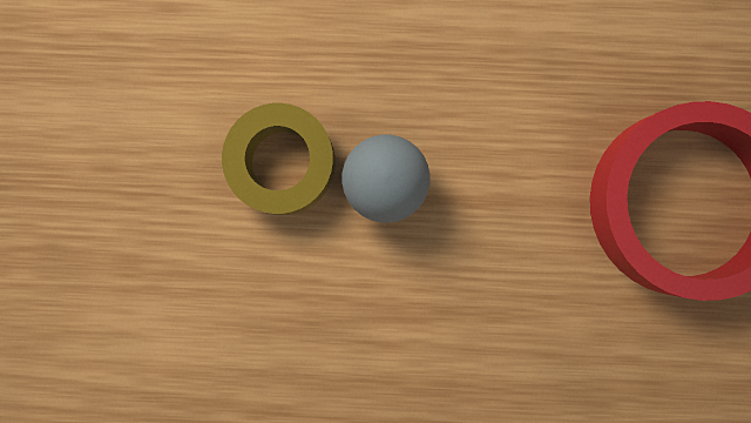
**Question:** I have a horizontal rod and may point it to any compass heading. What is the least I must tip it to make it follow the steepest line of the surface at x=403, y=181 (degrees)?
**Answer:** 23

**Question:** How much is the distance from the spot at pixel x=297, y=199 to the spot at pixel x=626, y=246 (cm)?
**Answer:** 16

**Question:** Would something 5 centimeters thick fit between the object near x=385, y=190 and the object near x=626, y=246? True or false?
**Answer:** True.

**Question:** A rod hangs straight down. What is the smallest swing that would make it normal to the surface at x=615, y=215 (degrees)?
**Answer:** 1

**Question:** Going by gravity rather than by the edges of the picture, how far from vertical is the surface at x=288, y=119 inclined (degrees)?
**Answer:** 90

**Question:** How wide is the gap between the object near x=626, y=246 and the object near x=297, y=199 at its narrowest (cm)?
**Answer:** 13

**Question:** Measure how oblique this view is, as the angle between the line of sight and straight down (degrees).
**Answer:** 2

